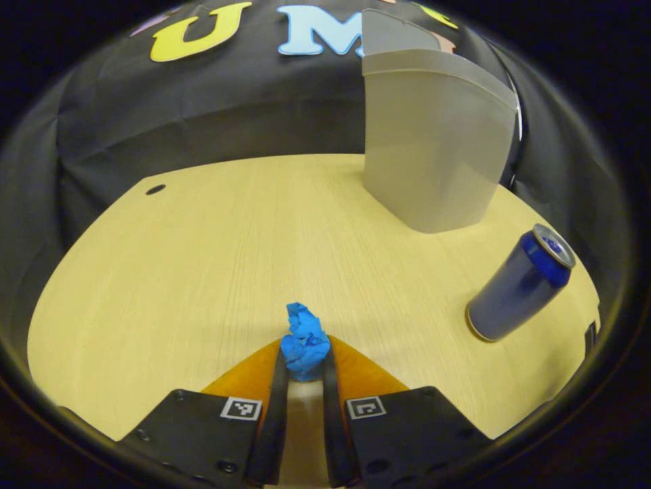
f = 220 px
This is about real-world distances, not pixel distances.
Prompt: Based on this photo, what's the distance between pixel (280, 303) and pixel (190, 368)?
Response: ~11.0 cm

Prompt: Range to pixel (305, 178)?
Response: ~44.8 cm

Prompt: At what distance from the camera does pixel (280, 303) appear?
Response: ~19.5 cm

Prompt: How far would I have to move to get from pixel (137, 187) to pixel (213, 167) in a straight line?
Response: ~26.3 cm

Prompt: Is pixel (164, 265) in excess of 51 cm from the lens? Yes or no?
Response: no

